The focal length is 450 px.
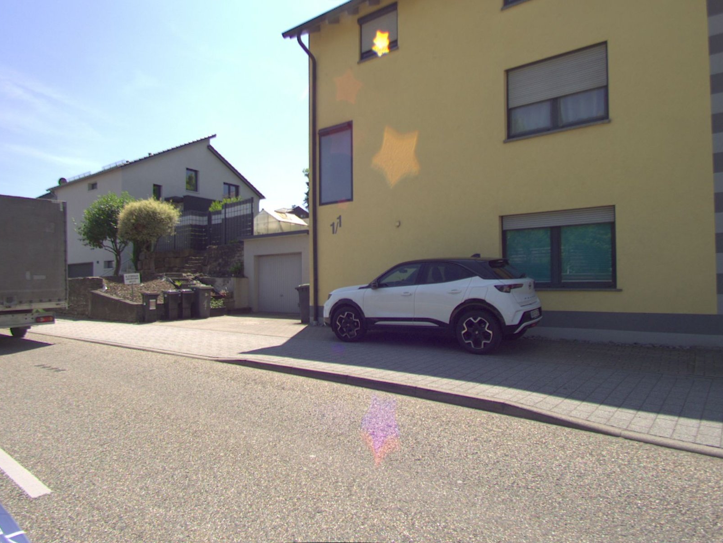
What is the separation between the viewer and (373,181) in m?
10.9

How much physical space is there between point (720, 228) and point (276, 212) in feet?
56.2

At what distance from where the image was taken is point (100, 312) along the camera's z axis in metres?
14.3

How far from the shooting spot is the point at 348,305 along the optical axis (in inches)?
346

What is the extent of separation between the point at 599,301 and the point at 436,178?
401 cm

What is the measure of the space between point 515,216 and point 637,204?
6.75 ft

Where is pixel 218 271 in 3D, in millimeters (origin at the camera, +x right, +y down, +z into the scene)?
(-5856, -14, 18178)

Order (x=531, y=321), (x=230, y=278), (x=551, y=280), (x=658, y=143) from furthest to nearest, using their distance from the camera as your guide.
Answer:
(x=230, y=278), (x=551, y=280), (x=658, y=143), (x=531, y=321)

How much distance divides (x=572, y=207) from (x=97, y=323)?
1382cm

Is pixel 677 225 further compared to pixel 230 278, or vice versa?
pixel 230 278

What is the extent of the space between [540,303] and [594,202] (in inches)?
79.9

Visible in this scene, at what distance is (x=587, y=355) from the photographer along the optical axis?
23.2ft

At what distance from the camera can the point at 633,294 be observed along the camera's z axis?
7.92 meters

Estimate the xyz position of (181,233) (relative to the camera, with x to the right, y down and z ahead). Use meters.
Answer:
(-8.42, -1.71, 20.62)

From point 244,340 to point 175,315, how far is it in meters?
5.77

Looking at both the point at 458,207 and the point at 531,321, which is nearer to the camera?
the point at 531,321

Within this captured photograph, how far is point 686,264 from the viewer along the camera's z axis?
754cm

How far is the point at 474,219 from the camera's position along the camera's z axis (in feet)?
31.2

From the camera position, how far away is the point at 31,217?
905 centimetres

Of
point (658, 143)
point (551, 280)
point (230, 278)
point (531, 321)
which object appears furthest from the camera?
point (230, 278)

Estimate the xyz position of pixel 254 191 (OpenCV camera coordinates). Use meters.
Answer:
(-8.10, -5.86, 33.74)

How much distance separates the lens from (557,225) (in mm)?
8772
